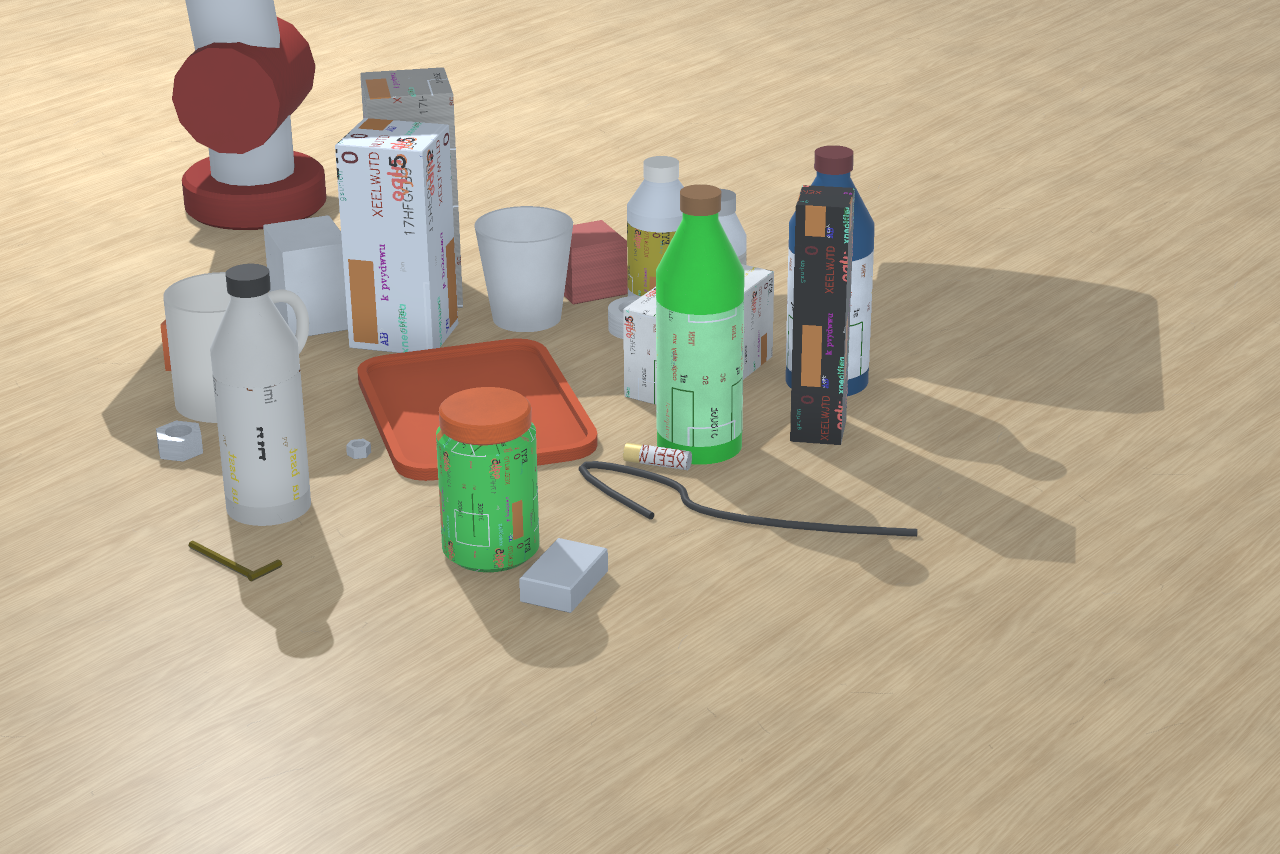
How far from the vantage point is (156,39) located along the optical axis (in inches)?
105.66

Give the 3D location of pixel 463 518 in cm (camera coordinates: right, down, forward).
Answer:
(-12.0, 6.2, 156.5)

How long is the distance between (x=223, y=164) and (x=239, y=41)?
0.123m

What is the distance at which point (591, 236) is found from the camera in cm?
199.4

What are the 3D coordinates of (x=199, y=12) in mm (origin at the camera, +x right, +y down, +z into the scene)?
(-400, -376, 2092)

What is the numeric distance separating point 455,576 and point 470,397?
0.406 feet

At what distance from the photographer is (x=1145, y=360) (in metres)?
1.883

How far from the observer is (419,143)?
1836mm

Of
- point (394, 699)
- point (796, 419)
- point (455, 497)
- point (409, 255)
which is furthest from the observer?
point (409, 255)

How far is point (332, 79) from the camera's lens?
8.357ft

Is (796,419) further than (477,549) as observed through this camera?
Yes

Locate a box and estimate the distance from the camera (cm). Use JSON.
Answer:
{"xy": [821, 313], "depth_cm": 170.6}

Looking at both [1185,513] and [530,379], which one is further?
[530,379]

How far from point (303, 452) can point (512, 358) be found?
0.942ft

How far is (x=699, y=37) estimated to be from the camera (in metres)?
2.674

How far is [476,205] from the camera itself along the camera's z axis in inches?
86.77

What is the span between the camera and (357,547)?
1619 mm

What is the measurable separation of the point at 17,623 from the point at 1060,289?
951 mm
